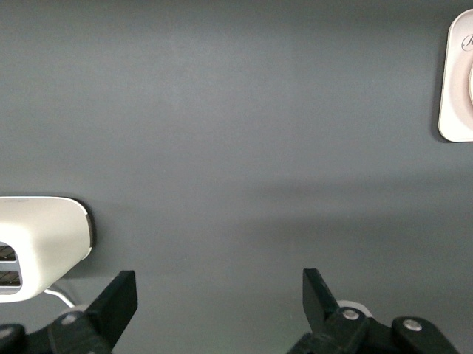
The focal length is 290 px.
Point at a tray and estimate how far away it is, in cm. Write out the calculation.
Location: (448, 96)
Edges: (455, 18), (455, 141)
Apparent span = 141 - 18 = 123 px
Physical span ≈ 21.1 cm
Distance = focal length · physical span / apparent span = 290 · 21.1 / 123 = 49.7 cm
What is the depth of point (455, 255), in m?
0.576
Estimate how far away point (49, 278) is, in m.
0.456
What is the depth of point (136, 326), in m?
0.623
